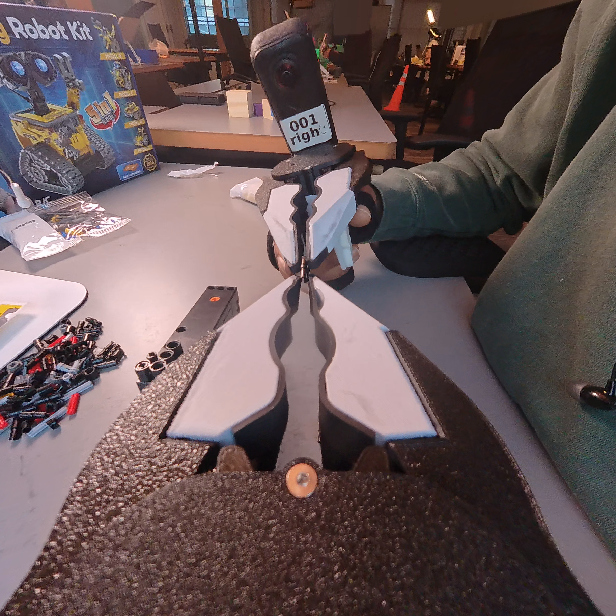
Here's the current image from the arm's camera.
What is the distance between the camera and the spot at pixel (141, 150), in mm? 524 millimetres.
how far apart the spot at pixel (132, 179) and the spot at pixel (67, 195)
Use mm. 125 millimetres.
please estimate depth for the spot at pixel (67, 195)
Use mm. 437 millimetres.
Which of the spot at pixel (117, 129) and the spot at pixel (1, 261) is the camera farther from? The spot at pixel (117, 129).
